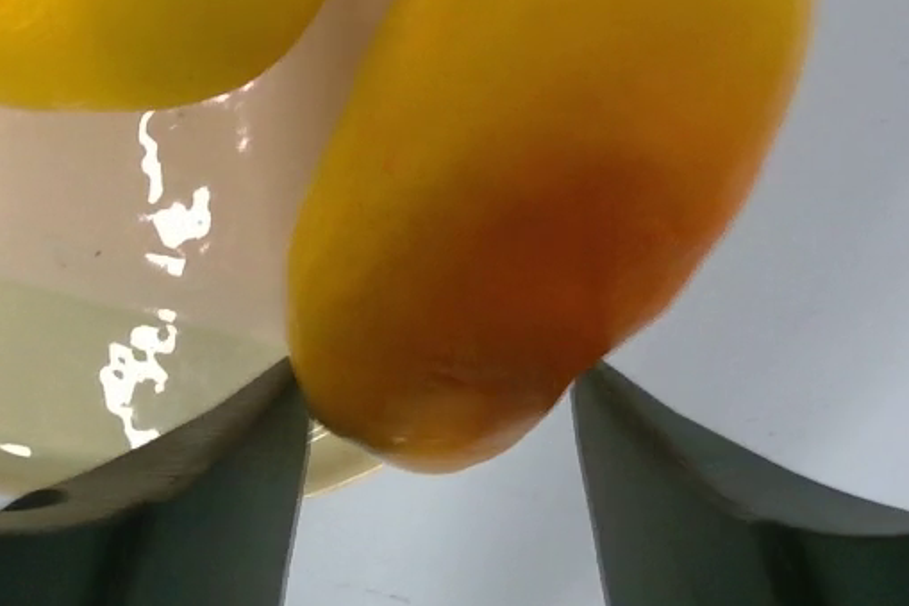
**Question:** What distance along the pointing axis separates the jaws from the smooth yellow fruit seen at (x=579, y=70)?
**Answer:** Approximately 0.009 meters.

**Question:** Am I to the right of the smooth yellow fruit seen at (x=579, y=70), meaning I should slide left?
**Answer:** No

